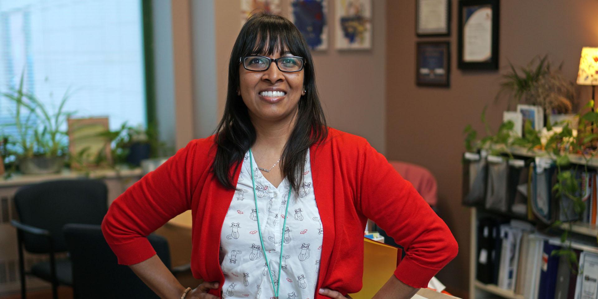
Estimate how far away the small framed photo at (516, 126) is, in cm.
308.0
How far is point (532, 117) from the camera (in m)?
2.992
